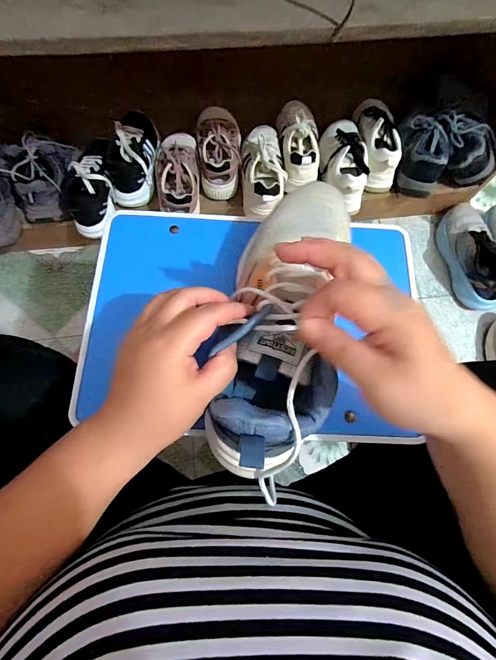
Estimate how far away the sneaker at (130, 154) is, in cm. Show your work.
Opposite edges: (137, 111), (126, 208)
Real size parallel to the image plane ≈ 22.2 cm
Apparent size = √((137 - 126)² + (208 - 111)²) = 98 px
Focal length ≈ 320 px
Depth = focal length × real size / apparent size = 320 × 22.2 / 98 = 72.5 cm
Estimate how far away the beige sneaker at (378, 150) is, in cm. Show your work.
Opposite edges: (370, 98), (387, 192)
Real size parallel to the image plane ≈ 23.0 cm
Apparent size = √((387 - 370)² + (192 - 98)²) = 96 px
Depth = focal length × real size / apparent size = 320 × 23.0 / 96 = 76.7 cm
